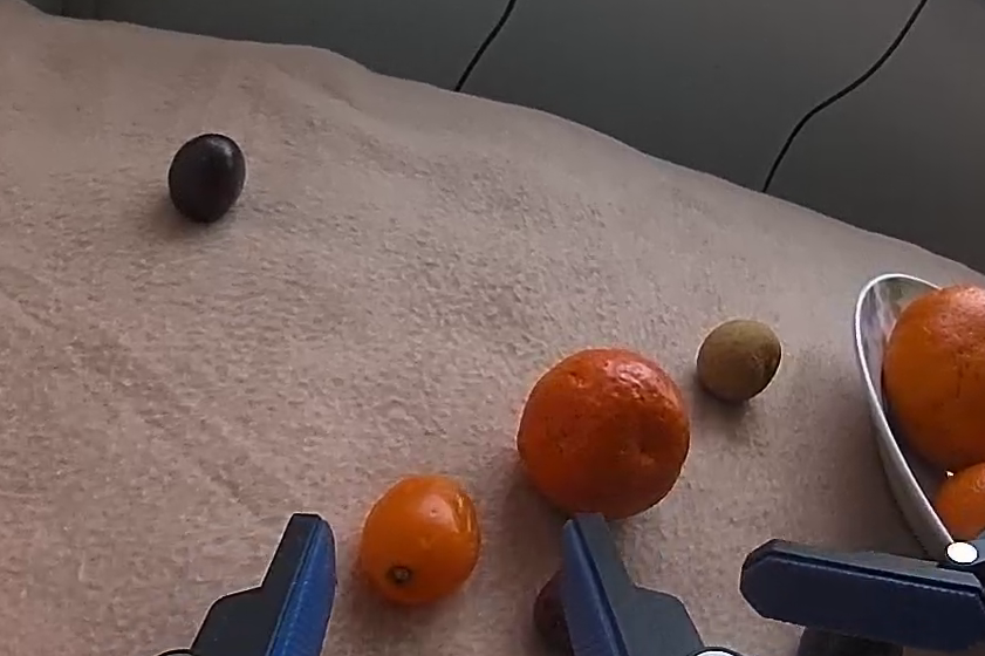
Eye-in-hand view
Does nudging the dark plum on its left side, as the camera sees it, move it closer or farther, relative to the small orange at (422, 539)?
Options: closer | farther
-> closer
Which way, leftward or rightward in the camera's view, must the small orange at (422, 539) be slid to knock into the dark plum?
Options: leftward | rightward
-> leftward
